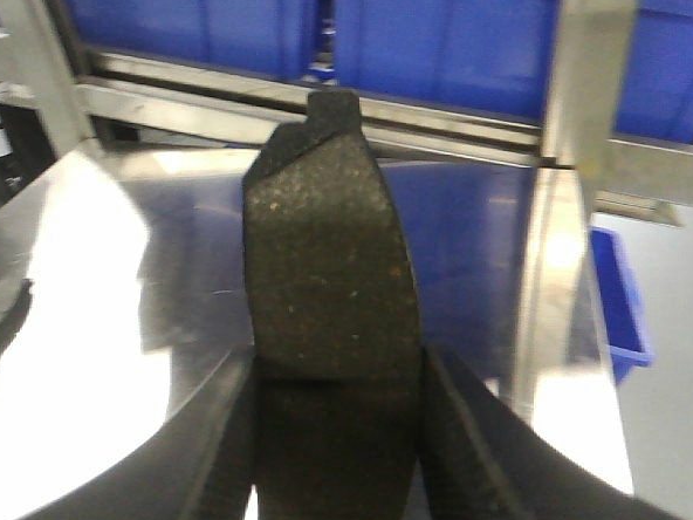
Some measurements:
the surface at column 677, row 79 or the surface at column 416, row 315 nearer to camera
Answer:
the surface at column 416, row 315
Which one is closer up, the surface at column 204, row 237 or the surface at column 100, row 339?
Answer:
the surface at column 100, row 339
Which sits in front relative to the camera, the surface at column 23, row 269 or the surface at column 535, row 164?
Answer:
the surface at column 23, row 269
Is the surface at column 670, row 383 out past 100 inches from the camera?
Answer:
nope
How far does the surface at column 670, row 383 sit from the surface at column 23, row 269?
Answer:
approximately 58.2 inches
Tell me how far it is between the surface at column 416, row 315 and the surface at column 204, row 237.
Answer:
approximately 19.5 inches
